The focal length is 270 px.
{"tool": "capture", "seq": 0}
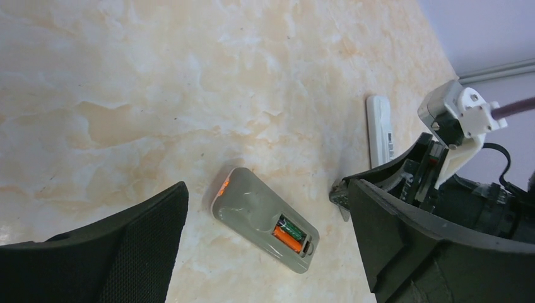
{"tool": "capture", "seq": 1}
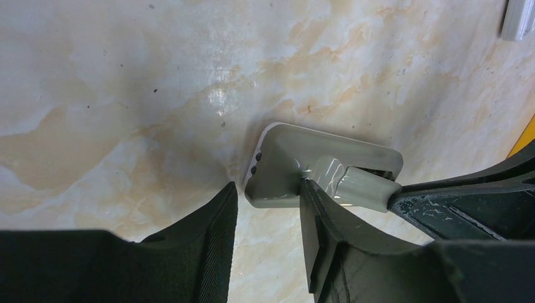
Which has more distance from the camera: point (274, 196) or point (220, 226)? Point (274, 196) lies farther out.
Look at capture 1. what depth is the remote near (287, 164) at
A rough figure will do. Roughly 14cm.
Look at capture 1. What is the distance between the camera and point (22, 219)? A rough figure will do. 10cm or so.
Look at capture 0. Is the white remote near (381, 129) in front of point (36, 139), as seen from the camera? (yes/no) no
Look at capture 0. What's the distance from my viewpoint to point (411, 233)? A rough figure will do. The camera is 9cm from point (411, 233).
